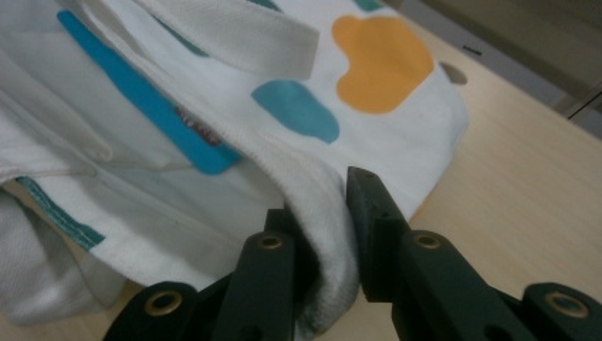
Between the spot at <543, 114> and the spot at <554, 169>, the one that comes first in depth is the spot at <554, 169>.
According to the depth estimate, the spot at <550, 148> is 36.7 cm from the camera.
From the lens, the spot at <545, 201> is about 30.3 cm away.
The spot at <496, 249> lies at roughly 24.8 cm from the camera.
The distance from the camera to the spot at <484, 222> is 26.3 cm.
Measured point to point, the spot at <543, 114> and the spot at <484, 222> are 25.9 cm apart.
